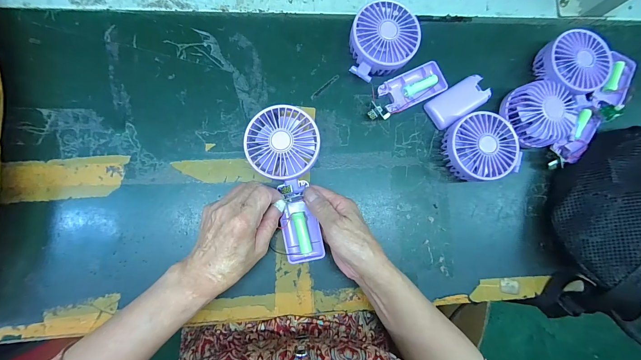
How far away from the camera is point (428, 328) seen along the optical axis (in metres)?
0.29

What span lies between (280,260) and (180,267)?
115mm

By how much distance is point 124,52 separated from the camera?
0.35 m

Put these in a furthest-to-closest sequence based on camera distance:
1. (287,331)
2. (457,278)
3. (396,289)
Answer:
(457,278), (287,331), (396,289)

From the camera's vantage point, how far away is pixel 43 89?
1.097 feet

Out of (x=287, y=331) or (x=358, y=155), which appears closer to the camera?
(x=287, y=331)

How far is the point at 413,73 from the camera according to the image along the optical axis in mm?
380

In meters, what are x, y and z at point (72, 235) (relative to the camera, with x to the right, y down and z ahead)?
(-0.295, 0.066, 0.326)

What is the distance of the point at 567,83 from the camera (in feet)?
1.21

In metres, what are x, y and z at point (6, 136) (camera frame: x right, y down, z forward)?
(-0.372, -0.052, 0.325)

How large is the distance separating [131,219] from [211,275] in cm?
15.3

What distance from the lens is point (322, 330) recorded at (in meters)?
0.32

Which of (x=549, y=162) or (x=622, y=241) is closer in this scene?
(x=622, y=241)

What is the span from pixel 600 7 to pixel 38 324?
2.764 feet

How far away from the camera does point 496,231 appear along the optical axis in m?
0.38

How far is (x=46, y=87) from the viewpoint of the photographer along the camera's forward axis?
335 mm

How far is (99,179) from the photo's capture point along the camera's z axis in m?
0.33

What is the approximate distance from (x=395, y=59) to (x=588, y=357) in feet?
5.37

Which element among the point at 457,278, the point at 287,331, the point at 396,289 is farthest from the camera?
the point at 457,278

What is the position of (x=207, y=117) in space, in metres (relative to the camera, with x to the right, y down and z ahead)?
(-0.146, -0.081, 0.354)

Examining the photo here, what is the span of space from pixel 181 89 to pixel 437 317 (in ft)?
1.35

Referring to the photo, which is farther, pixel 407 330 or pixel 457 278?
pixel 457 278

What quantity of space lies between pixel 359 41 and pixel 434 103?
0.13 metres
